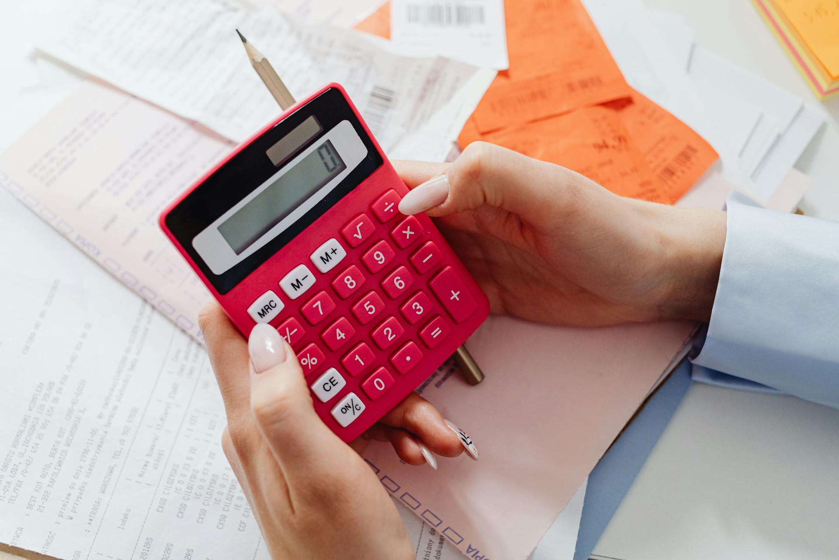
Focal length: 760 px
**How wide is the red calculator, so I know how far to open the claw?**
About 8.5 cm

